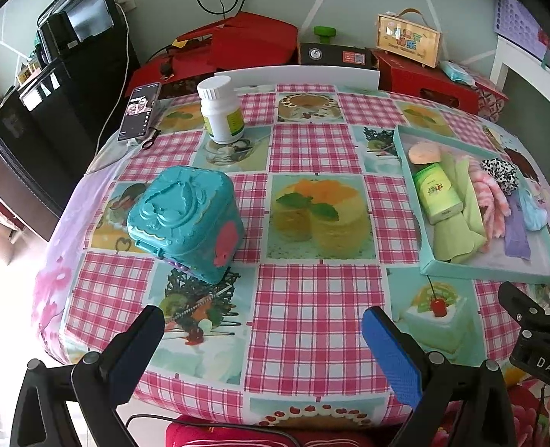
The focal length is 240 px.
How far from the camera would you say the point at (218,226) is? Measure in millimeters. Just the number.
177

What's the camera's distance to the point at (370,243)? Measure in millimeters. Just the number.
230

From the camera's point of view, which is nearer: the point at (194,266) or the point at (230,71)?
point at (194,266)

Depth of the point at (77,317) from the viewer? Measure in millimeters. Just the number.
195

How much extra depth does the point at (144,59) have over the point at (247,418)? Measure in millimeters. Just the number.
479

